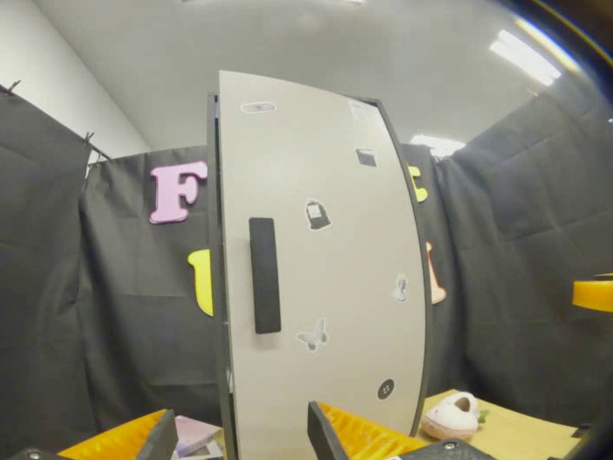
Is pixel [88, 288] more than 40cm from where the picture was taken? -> Yes.
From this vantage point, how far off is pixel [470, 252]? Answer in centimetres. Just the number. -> 115.4
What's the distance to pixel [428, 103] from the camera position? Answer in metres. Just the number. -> 2.226
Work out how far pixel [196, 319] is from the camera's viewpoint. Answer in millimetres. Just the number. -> 935
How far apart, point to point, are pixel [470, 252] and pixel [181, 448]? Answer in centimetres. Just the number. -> 136.9
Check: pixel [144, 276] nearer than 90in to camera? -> Yes.
